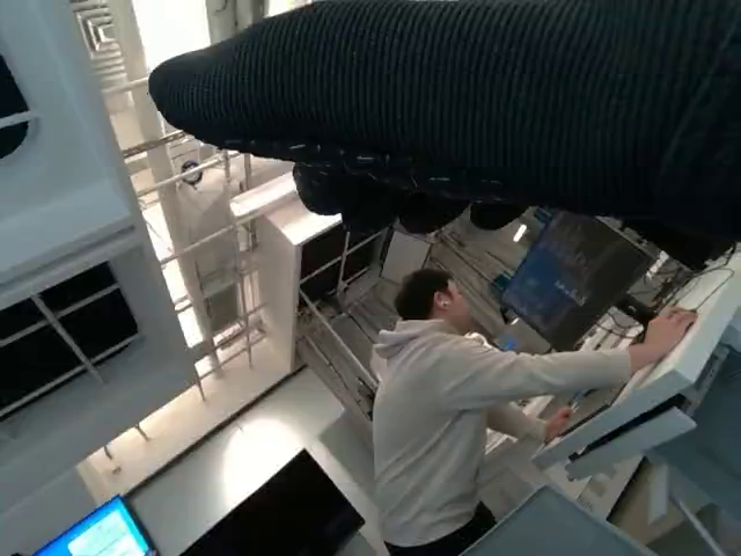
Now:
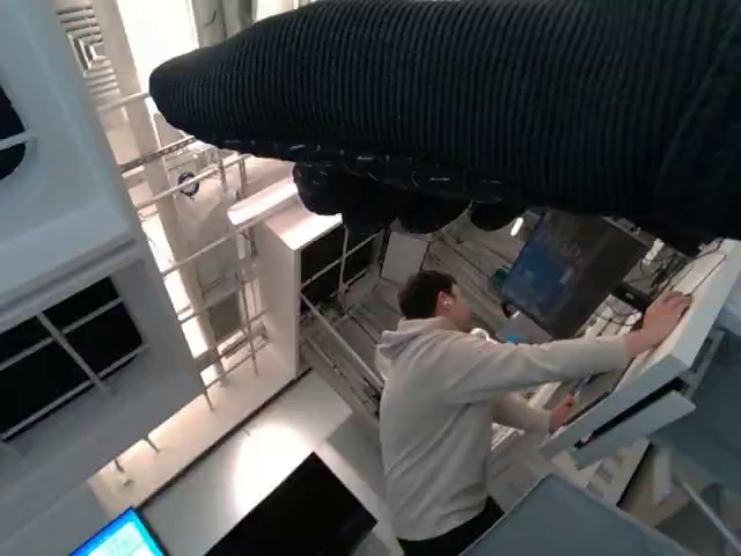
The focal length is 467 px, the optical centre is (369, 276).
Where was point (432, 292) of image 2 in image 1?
[428, 292]
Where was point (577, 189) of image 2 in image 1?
on the gripper
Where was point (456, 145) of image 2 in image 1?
on the gripper
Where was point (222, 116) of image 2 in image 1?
on the gripper
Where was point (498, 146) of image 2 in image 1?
on the gripper
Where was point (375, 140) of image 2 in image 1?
on the gripper
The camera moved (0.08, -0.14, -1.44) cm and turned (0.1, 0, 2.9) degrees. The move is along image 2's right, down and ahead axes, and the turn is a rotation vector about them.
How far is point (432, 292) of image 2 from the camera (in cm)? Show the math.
Match in image 1: (428, 292)
Lens distortion: small
Without the rotation = (428, 292) rotated by (-0.1, 0, -2.9) degrees = (429, 290)
Shift in x = 429 - 432 = -3 px, too small to triangulate
Estimated depth ≈ 115.7 cm
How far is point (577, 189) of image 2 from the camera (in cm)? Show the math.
Match in image 1: it moves with the camera, so can't triangulate
Estimated depth ≈ 6.5 cm
